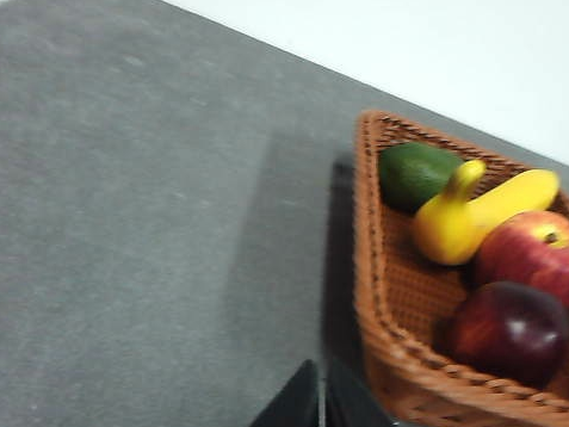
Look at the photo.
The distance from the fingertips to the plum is 19 centimeters.
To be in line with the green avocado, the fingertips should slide 7 centimeters to the right.
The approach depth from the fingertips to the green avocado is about 31 centimeters.
